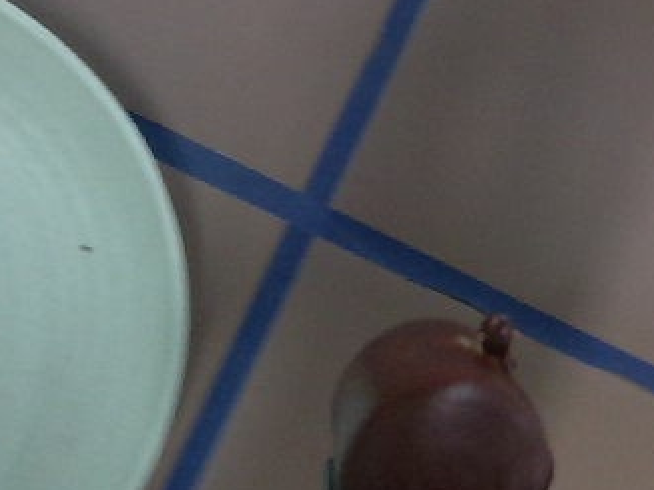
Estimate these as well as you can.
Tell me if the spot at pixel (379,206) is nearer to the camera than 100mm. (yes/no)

No.

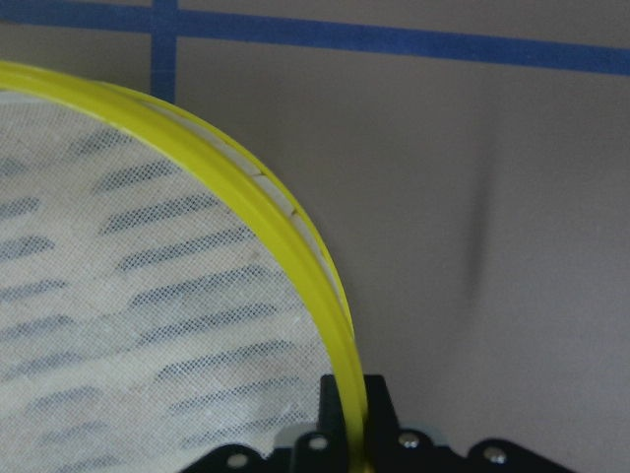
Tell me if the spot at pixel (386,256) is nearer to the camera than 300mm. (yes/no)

Yes.

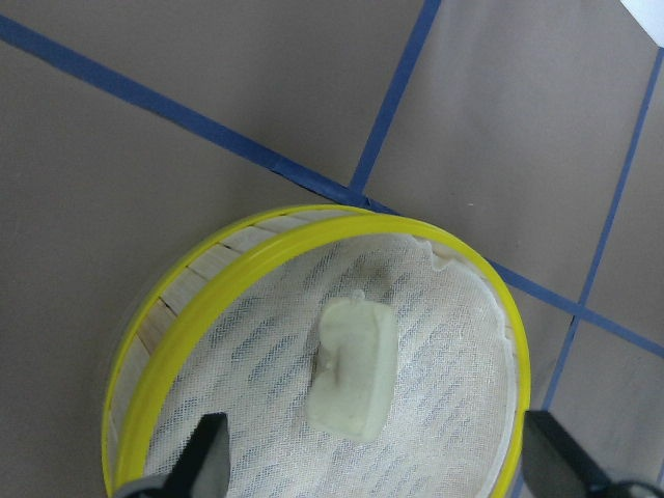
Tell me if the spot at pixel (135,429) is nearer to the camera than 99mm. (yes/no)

No.

